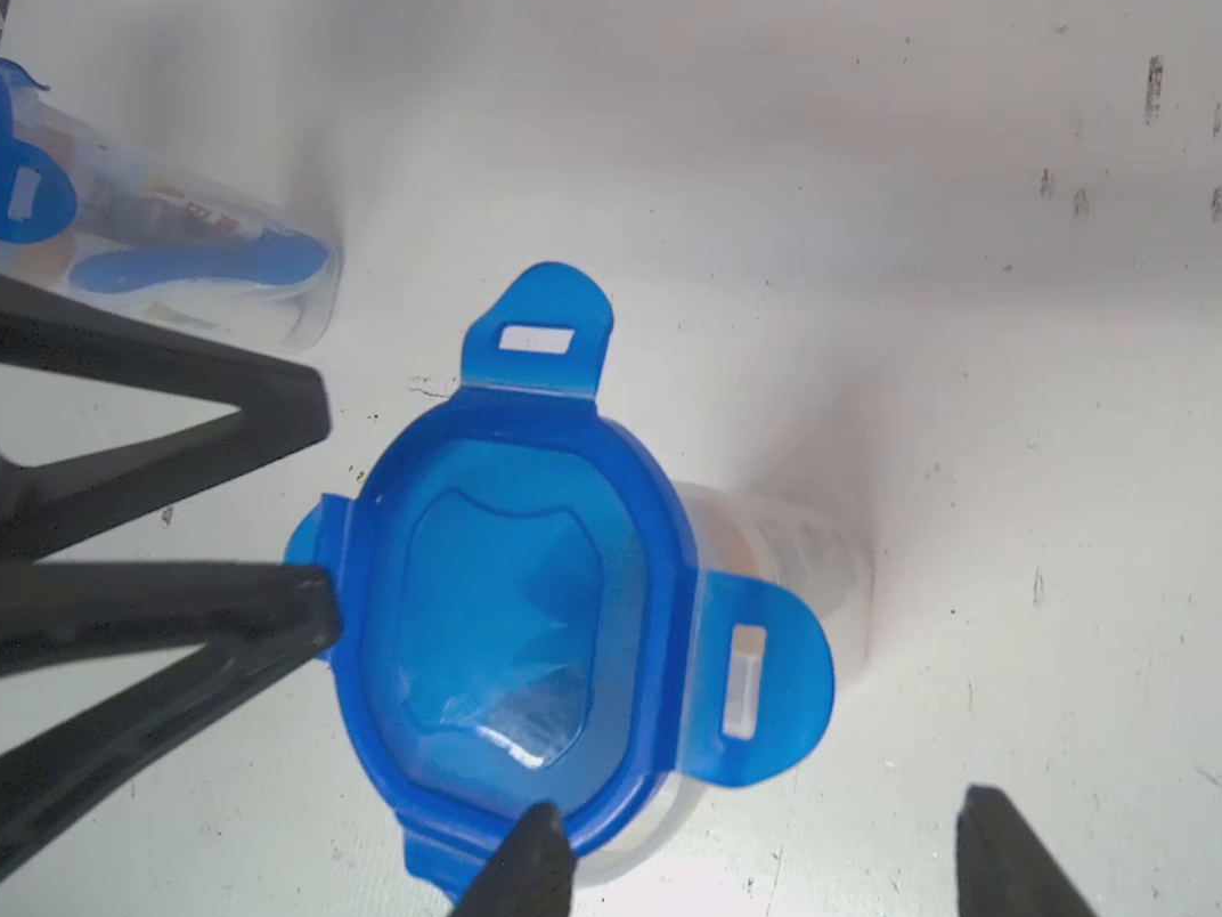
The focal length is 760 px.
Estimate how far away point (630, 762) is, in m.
0.13
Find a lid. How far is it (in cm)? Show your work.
Location: (526, 647)
Opposite edges: (455, 394), (641, 807)
Size in the image = √((641 - 455)² + (807 - 394)²) = 453 px
Real size ≈ 8.1 cm
Depth = focal length · real size / size in the image = 760 · 8.1 / 453 = 13.6 cm
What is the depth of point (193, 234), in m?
0.33
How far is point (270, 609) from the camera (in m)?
0.12
